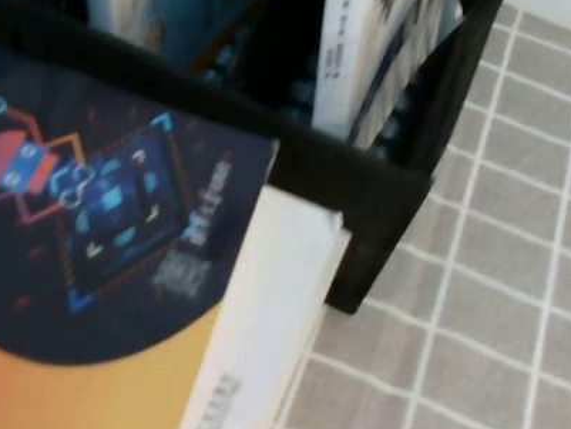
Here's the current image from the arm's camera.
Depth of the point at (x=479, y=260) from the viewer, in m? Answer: About 0.422 metres
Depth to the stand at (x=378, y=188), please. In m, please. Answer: About 0.321 metres
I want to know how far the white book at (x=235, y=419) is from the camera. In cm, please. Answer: About 24.6 centimetres
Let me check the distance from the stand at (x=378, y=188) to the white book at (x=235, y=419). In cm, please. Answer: About 11.2 centimetres
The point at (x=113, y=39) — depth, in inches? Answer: About 12.6 inches
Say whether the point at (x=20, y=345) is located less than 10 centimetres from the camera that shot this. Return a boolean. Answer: False
